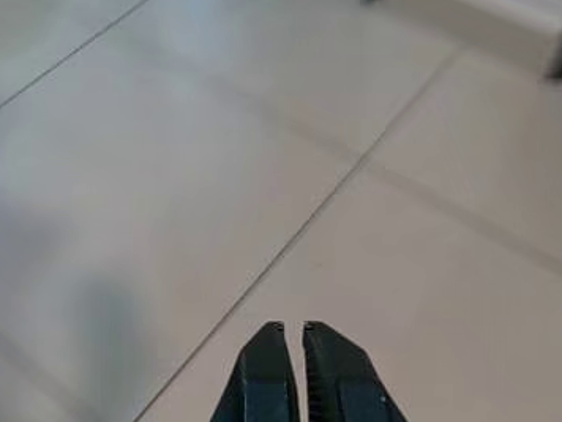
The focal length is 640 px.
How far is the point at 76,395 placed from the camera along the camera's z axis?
0.76 meters

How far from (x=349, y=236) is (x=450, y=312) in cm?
17.0

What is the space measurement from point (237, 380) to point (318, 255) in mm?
807

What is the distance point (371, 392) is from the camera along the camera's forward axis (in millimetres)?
82

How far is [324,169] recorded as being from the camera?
0.98m

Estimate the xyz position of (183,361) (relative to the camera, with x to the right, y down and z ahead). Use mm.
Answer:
(-124, 191, 796)

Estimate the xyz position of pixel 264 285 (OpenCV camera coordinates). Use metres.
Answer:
(-0.023, 0.101, 0.860)

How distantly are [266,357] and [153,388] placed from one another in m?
0.73

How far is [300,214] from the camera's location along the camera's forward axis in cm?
93.0

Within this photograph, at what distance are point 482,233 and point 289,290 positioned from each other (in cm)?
28.6

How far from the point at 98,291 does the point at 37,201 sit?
0.18m

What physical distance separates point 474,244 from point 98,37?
0.73 meters

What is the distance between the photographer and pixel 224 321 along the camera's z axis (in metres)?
0.83

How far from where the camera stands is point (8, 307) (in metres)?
0.82

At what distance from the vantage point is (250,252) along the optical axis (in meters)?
0.89

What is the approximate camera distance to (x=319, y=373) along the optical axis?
8.6 cm

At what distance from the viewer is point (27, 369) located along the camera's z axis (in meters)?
0.78

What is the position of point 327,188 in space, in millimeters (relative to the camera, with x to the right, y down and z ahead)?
(67, -31, 957)
